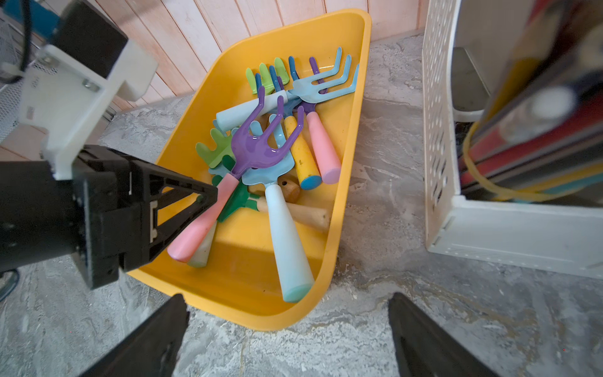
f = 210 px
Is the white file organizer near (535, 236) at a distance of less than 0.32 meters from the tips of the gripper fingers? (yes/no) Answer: yes
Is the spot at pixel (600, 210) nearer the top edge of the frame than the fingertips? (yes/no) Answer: yes
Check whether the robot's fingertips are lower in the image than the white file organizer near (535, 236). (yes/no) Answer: yes
